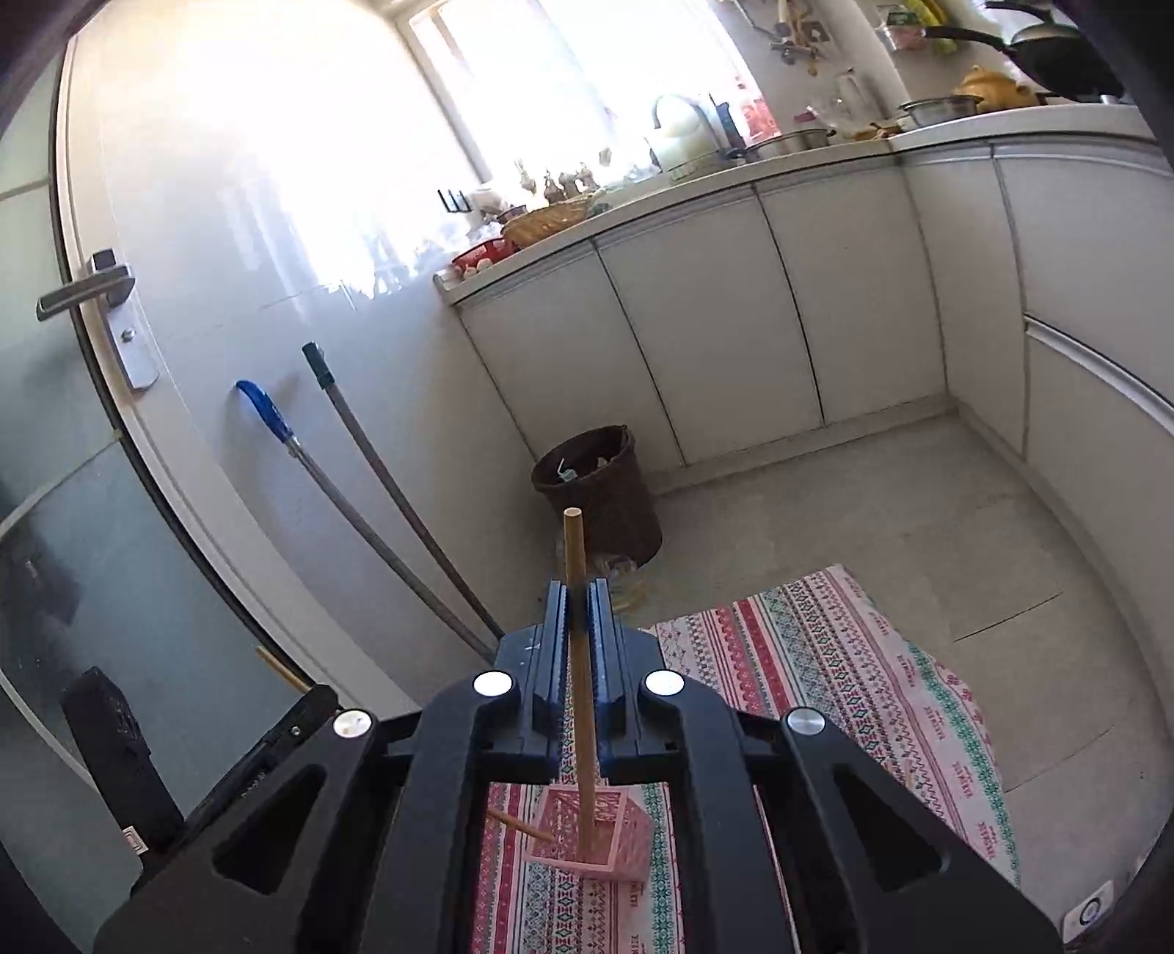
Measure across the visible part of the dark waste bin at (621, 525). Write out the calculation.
Actual span ~ 31.9 cm
Edge pixels: (575, 436), (611, 555)
Span in pixels = sqrt((611 - 575)**2 + (555 - 436)**2) = 124 px
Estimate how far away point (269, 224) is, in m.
0.56
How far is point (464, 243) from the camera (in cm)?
123.4
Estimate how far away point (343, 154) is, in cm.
75.7
